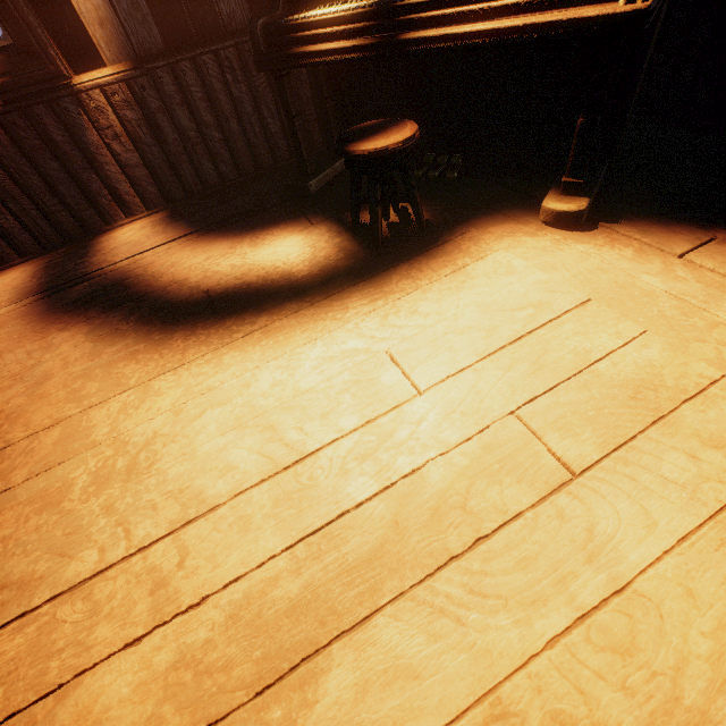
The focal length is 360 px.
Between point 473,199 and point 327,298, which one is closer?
point 327,298

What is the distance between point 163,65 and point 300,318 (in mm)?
2130

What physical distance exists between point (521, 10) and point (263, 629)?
89.5 inches

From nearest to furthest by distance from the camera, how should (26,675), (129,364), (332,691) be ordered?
(332,691)
(26,675)
(129,364)

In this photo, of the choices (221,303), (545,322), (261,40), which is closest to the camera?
(545,322)

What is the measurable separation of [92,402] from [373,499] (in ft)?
4.27

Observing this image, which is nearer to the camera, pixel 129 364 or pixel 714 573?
pixel 714 573

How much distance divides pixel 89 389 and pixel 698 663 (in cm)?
214

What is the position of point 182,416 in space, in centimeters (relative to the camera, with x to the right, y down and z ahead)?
(-70, 21, 141)

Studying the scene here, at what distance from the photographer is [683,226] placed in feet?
5.41

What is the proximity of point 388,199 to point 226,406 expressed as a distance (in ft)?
4.36

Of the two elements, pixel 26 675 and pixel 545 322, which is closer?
pixel 26 675

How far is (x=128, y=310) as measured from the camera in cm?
199

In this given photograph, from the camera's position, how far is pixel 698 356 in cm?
119

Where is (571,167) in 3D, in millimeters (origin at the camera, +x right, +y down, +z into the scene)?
(973, -915, 1697)

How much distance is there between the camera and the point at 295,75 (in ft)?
8.99

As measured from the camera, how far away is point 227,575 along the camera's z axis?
1.00 metres

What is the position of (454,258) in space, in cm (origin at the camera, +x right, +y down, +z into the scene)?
(45, -52, 179)

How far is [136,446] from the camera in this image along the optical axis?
53.1 inches

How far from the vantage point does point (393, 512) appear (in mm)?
1032

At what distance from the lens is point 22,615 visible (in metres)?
1.02

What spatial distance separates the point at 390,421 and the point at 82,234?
290 centimetres

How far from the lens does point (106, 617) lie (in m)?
0.98
